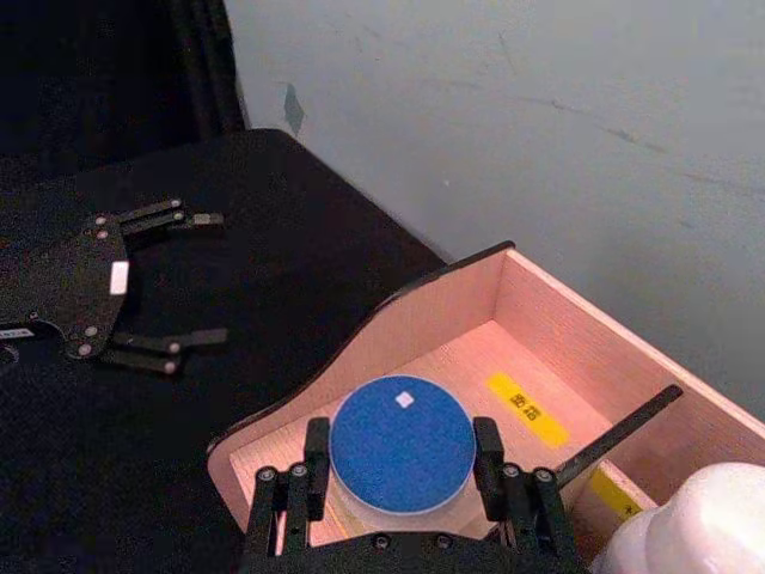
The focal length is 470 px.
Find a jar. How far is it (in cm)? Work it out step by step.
Position in the image: (403, 446)
Opposite edges: (331, 444), (475, 444)
Apparent size = 475 - 331 = 144 px
Real size: about 4.6 cm
Depth = focal length * real size / apparent size = 470 * 4.6 / 144 = 15.0 cm
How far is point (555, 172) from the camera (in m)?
0.33
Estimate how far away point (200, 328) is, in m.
0.41
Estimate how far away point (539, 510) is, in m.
0.13
